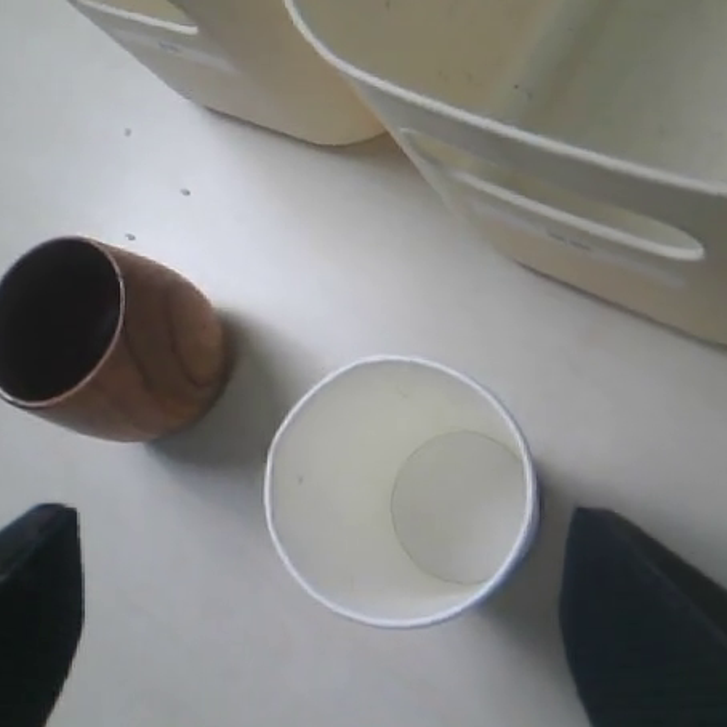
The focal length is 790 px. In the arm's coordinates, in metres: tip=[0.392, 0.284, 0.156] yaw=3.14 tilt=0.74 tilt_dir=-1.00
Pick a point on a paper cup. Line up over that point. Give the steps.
Paper cup: pixel (402, 495)
Spot straight below the gripper: (542, 557)
Gap right in the image ≈ -0.050 m
Gap up in the image ≈ 0.021 m
Image right, in the arm's axes = (cos(yaw), sin(yaw)) = (cos(3.14), sin(3.14)) = (-1.000, 0.002)
Image up, in the arm's axes = (-sin(yaw), cos(yaw)) = (-0.002, -1.000)
Move = gap right × image right + gap up × image up = -0.050 × (-1.000, 0.002) + 0.021 × (-0.002, -1.000) = (0.050, -0.021) m
New position = tip + move = (0.392, 0.284) + (0.050, -0.021) = (0.442, 0.263) m
Distance to move = √(0.050² + (-0.021)²) = 0.054 m
Lined up before moving (within 0.02 m)? 0.054 ≥ 0.02, so no
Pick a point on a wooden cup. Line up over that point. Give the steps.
Wooden cup: pixel (61, 364)
Spot straight below the gripper: (542, 557)
Gap right in the image ≈ -0.185 m
Gap up in the image ≈ 0.075 m
Image right, in the arm's axes = (cos(yaw), sin(yaw)) = (cos(3.14), sin(3.14)) = (-1.000, 0.002)
Image up, in the arm's axes = (-sin(yaw), cos(yaw)) = (-0.002, -1.000)
Move = gap right × image right + gap up × image up = -0.185 × (-1.000, 0.002) + 0.075 × (-0.002, -1.000) = (0.185, -0.075) m
New position = tip + move = (0.392, 0.284) + (0.185, -0.075) = (0.577, 0.209) m
Distance to move = √(0.185² + (-0.075)²) = 0.200 m
Lined up before moving (within 0.02 m)? 0.200 ≥ 0.02, so no
